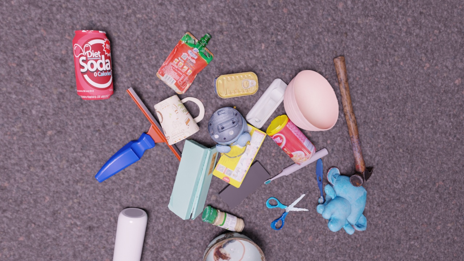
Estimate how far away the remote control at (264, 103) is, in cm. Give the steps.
Opposite edges: (284, 82), (251, 124)
Real size across the line of sight ~ 13.5 cm
Size in pixels = sqrt((284 - 251)**2 + (124 - 82)**2) = 53 px
Focal length ~ 330 px
Distance from the camera = focal length * real size / size in pixels = 330 * 13.5 / 53 = 84.1 cm
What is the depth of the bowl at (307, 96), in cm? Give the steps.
Opposite edges: (310, 70), (310, 131)
Real size across the line of sight ~ 14.9 cm
Size in pixels = 131 - 70 = 61 px
Distance from the camera = focal length * real size / size in pixels = 330 * 14.9 / 61 = 80.6 cm
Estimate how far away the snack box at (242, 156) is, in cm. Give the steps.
Opposite edges: (253, 126), (224, 181)
Real size across the line of sight ~ 15.4 cm
Size in pixels = sqrt((253 - 224)**2 + (181 - 126)**2) = 62 px
Distance from the camera = focal length * real size / size in pixels = 330 * 15.4 / 62 = 82.0 cm
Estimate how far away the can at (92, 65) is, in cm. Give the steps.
Opposite edges: (90, 30), (96, 100)
Real size across the line of sight ~ 15.3 cm
Size in pixels = sqrt((96 - 90)**2 + (100 - 30)**2) = 70 px
Distance from the camera = focal length * real size / size in pixels = 330 * 15.3 / 70 = 72.1 cm
